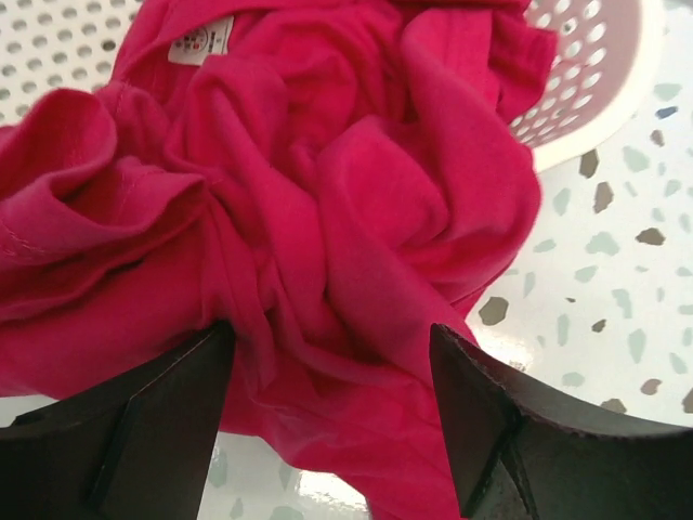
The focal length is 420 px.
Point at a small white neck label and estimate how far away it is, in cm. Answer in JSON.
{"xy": [200, 41], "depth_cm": 20.1}
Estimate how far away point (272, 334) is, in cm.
13.9
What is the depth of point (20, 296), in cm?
10.8
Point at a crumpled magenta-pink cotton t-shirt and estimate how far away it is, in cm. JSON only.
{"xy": [325, 217], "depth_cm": 13.0}
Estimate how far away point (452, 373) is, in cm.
11.8
